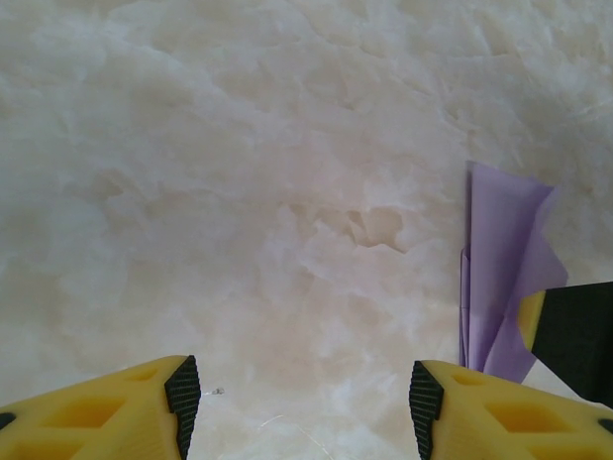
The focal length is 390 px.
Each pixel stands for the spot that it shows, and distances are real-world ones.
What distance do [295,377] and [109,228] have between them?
11.8 centimetres

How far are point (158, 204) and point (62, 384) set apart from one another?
0.088m

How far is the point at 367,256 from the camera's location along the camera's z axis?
23.2 cm

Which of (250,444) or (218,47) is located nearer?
(250,444)

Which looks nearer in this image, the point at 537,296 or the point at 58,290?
the point at 58,290

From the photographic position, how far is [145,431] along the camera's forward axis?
0.213ft

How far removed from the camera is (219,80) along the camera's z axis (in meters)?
0.211

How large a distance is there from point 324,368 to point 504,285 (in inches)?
5.90

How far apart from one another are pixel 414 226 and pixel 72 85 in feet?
0.664

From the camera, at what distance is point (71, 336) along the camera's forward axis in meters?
0.166

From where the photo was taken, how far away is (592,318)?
18.9cm

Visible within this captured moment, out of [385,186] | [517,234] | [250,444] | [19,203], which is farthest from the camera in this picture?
[517,234]

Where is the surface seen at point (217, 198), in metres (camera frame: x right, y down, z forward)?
(-0.046, -0.016, 0.201)

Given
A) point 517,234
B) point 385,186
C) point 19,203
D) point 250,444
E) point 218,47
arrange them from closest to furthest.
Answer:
point 19,203 < point 250,444 < point 218,47 < point 385,186 < point 517,234

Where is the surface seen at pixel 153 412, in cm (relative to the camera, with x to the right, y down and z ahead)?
(-2.7, 3.3, 6.8)

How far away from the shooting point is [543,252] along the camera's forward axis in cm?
29.6

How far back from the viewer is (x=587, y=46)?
36.2 centimetres

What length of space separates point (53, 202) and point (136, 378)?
0.422ft

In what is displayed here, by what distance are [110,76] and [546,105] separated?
32.6 cm

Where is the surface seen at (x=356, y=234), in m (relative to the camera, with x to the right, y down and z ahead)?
(0.029, 0.003, 0.231)

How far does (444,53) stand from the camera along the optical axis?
28.4 centimetres

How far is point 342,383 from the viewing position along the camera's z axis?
0.702 feet

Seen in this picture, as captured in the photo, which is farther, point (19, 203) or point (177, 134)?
point (177, 134)
